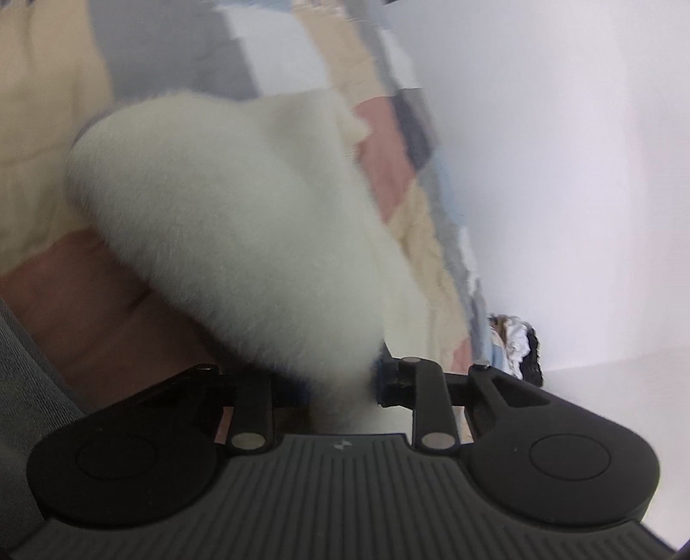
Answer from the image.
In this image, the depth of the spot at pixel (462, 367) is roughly 75.6 cm.
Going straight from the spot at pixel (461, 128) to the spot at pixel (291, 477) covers 138.2 cm.
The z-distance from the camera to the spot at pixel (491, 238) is 136.4 cm.
